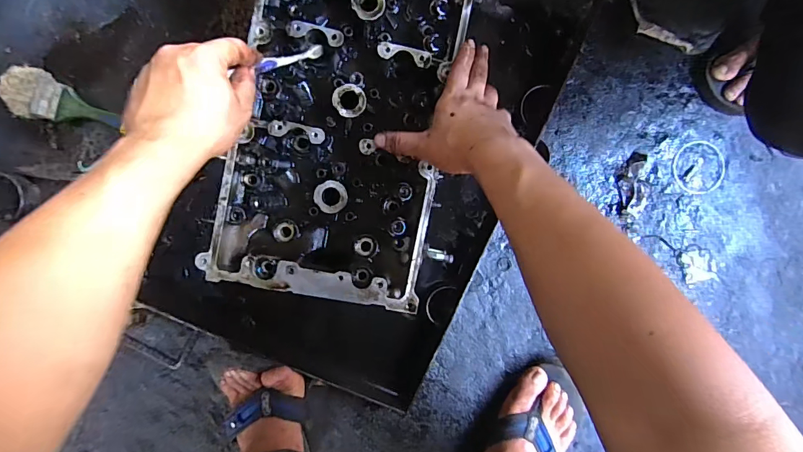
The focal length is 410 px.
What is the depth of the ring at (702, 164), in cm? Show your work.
Edge pixels: (670, 167), (726, 167)
Physical span ≈ 8.2 cm
Apparent span = 726 - 670 = 56 px
Depth = focal length * physical span / apparent span = 410 * 8.2 / 56 = 60.0 cm
